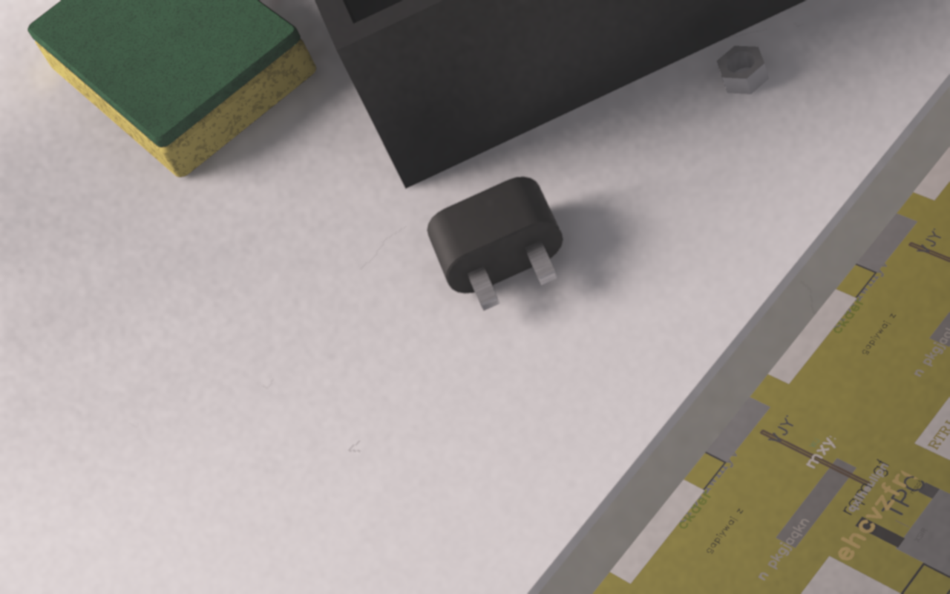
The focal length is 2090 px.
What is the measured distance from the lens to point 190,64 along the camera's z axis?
83.0 cm

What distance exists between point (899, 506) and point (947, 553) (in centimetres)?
6.1

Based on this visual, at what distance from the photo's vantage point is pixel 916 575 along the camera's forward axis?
1.69 metres

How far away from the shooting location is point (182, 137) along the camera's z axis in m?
0.81

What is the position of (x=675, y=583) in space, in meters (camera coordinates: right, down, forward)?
(0.169, 0.240, 1.755)

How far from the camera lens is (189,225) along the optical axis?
31.87 inches

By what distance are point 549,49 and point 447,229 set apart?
79 mm

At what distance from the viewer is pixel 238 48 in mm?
827

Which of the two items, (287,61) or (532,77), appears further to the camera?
(287,61)

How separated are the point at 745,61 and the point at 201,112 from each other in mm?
211

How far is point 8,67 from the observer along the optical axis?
2.971 feet

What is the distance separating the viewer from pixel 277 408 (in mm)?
738

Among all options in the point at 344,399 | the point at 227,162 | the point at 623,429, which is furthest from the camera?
the point at 227,162

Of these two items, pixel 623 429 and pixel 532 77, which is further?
pixel 532 77

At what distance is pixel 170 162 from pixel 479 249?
0.510 ft

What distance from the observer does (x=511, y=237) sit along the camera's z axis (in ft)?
2.39

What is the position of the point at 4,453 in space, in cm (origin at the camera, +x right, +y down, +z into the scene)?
(-17.2, 5.7, 76.4)

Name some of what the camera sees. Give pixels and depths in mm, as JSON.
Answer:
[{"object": "nut", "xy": [740, 61], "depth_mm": 769}, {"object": "sponge", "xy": [175, 67], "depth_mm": 832}]
